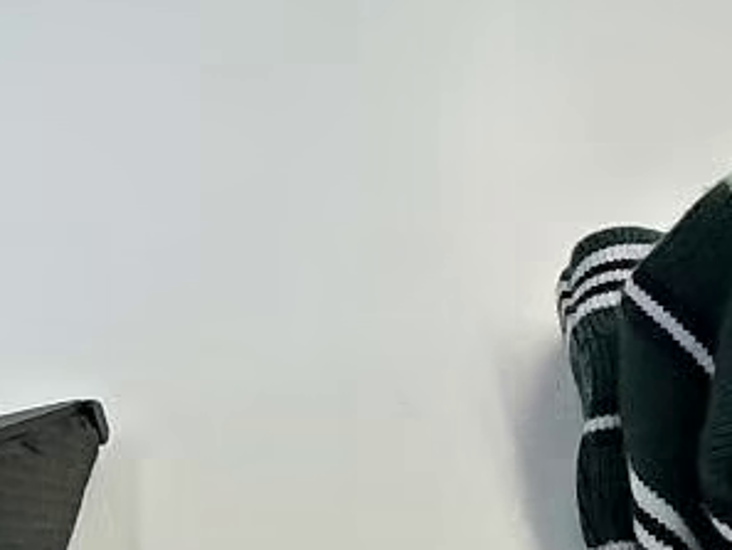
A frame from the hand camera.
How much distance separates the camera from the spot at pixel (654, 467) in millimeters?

It's 89 millimeters away.

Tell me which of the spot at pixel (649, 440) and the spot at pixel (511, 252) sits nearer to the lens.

Going with the spot at pixel (649, 440).

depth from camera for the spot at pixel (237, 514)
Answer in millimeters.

Somewhere near 113 millimeters.

